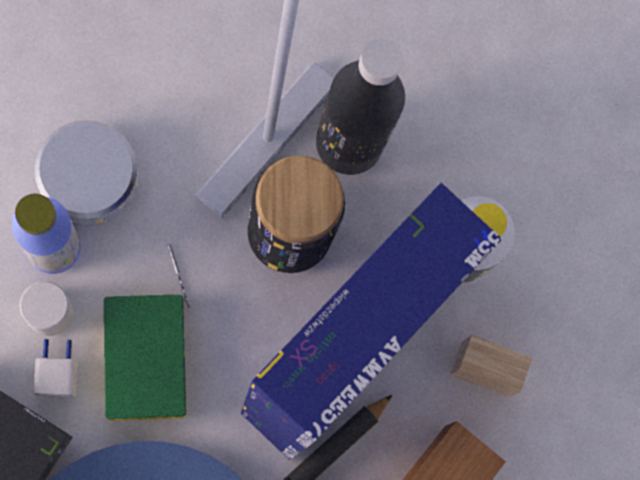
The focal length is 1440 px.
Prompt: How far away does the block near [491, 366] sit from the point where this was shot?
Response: It's 3.9 ft away.

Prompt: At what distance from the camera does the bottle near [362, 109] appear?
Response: Somewhere near 3.6 ft.

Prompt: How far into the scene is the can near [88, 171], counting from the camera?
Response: Its depth is about 3.9 ft.

